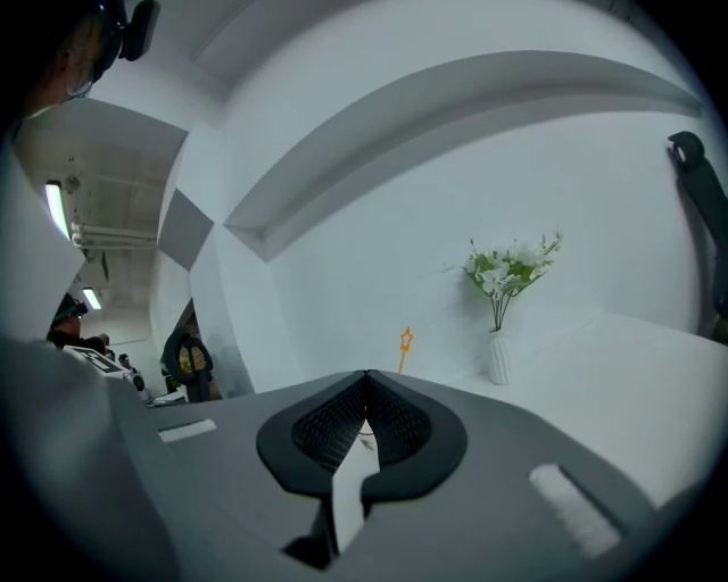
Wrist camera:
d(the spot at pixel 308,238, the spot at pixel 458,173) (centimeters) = 48.0
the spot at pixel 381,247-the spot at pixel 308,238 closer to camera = spot at pixel 381,247
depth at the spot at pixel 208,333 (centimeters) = 52.0
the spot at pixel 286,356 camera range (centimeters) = 54.4
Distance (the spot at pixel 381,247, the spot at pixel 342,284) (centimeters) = 15.5
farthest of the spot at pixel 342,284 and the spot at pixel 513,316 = spot at pixel 342,284
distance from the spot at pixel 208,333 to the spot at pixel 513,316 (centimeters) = 98.5
